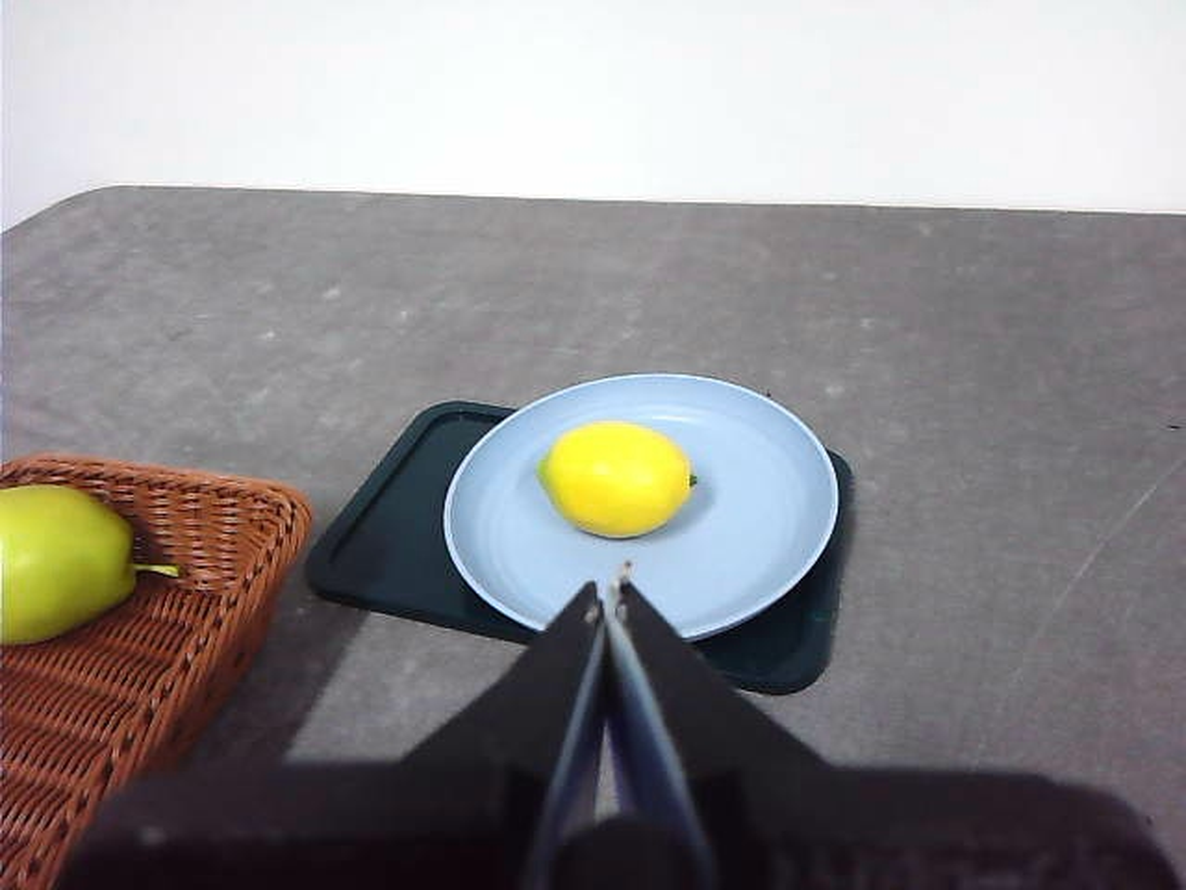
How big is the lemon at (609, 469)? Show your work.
True size: about 6.5 cm
Edge pixels: (571, 431), (664, 524)
Apparent size = sqrt((664 - 571)^2 + (524 - 431)^2) = 132 px
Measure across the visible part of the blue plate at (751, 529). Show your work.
True size: about 19.5 cm
Edge pixels: (449, 490), (835, 517)
Apparent size = sqrt((835 - 449)^2 + (517 - 490)^2) = 387 px
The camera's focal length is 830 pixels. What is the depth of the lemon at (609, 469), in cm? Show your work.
Distance from the camera = focal length * true size / apparent size = 830 * 6.5 / 132 = 40.9 cm
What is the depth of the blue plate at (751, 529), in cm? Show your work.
Distance from the camera = focal length * true size / apparent size = 830 * 19.5 / 387 = 41.8 cm
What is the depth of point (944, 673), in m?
0.363
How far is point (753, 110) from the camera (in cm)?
70.8
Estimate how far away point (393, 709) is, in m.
0.374
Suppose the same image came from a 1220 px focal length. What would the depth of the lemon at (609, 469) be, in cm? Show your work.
Distance from the camera = focal length * true size / apparent size = 1220 * 6.5 / 132 = 60.1 cm
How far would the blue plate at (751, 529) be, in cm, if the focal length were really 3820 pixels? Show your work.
Distance from the camera = focal length * true size / apparent size = 3820 * 19.5 / 387 = 192.5 cm
